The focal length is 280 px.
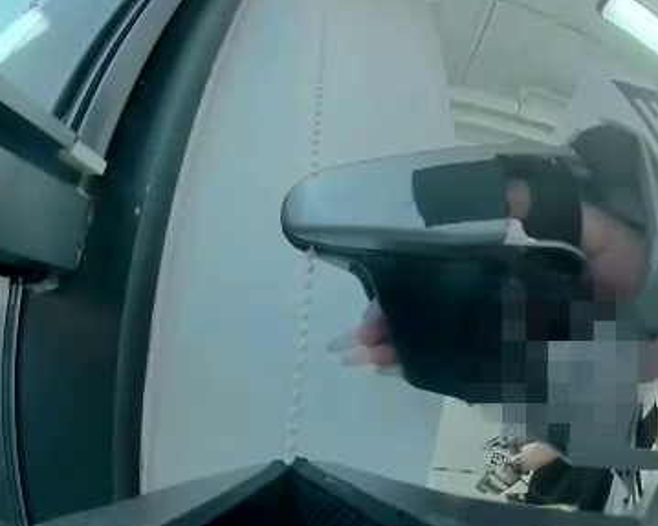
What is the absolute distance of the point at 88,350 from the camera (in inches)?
5.81

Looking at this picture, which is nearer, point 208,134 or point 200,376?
point 200,376

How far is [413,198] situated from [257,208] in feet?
0.496

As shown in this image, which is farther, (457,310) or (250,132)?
(250,132)

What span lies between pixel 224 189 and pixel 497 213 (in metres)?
0.197

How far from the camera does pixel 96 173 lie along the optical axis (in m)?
0.167

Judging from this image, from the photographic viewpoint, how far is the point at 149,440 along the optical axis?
0.160 meters

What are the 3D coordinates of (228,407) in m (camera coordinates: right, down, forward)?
(-0.072, 0.104, 0.173)

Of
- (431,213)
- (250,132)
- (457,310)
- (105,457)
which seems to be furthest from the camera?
(250,132)

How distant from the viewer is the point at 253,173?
22.1 centimetres

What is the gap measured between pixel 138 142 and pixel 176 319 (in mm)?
149

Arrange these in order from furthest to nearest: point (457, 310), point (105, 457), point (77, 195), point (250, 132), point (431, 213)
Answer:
point (250, 132), point (77, 195), point (105, 457), point (457, 310), point (431, 213)

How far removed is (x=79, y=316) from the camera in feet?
0.502

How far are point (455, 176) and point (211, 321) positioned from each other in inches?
6.99

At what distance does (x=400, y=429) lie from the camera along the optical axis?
17.0 cm

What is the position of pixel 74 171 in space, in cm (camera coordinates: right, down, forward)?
(-18.0, -8.0, 15.5)

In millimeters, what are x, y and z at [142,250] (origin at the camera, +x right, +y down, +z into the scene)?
(-132, -15, 173)

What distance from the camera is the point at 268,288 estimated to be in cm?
19.6

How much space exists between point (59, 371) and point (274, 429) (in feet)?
0.585

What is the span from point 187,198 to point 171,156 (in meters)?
0.037

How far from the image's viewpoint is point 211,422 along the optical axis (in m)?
0.169

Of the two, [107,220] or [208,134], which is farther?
[208,134]

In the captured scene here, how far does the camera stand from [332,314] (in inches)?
7.56
